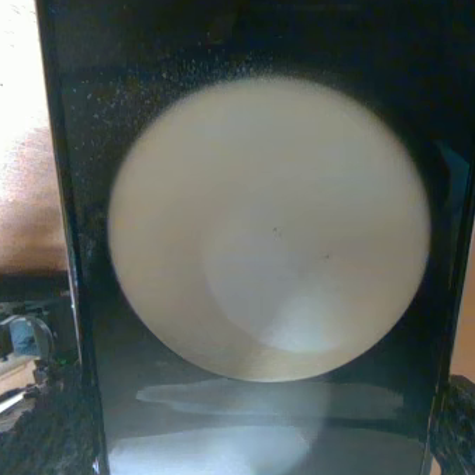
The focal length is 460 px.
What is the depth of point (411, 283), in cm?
8.1
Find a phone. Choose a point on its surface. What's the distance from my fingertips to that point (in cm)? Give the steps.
Where the fingertips would meet: pixel (268, 397), depth ≈ 9.5 cm
Phone: pixel (392, 44), depth ≈ 7.0 cm
Ahead = object depth - fingertip depth = 7.0 - 9.5 = -2.5 cm
Right of the fingertips ≈ 1.9 cm
Down from the fingertips ≈ -6.3 cm
Straight-line distance = √(ahead² + right² + down²) = √((-2.5)² + 1.9² + (-6.3)²) = 7.0 cm
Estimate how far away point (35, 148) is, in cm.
28.9
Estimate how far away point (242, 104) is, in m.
0.072
